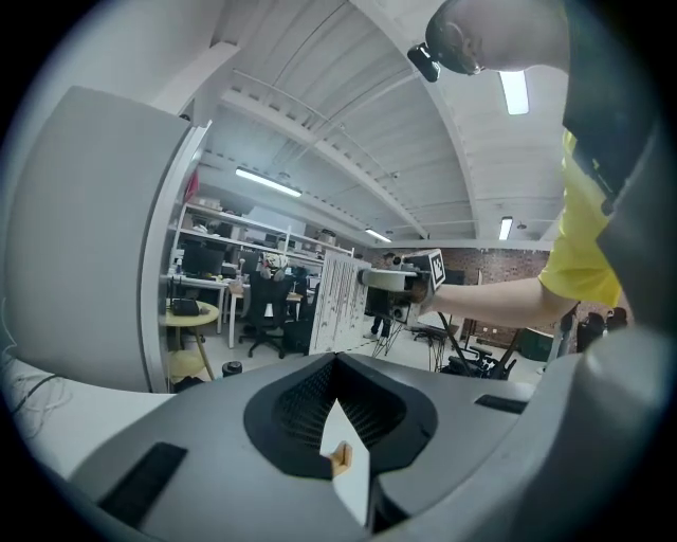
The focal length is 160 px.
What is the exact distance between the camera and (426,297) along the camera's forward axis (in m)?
0.269

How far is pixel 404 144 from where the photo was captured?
65.57 inches

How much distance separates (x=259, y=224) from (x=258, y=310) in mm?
1741

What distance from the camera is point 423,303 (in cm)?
27.6

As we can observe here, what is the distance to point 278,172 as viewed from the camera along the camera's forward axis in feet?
8.866

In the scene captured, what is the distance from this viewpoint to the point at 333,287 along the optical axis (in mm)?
216

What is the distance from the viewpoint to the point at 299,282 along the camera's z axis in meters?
2.428

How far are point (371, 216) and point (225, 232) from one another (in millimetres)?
3572

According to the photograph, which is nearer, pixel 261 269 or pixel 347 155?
pixel 261 269

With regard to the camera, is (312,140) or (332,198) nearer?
(312,140)

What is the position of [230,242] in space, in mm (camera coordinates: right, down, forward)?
(-1963, -520, 2564)

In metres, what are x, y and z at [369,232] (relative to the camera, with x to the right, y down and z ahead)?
(0.841, -1.057, 4.202)

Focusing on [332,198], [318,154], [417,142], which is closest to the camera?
[417,142]

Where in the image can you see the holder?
(340, 458)

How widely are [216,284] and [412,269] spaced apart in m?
2.500

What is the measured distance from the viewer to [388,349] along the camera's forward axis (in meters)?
2.677

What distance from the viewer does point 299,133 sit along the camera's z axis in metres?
1.589

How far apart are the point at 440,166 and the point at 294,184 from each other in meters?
2.780
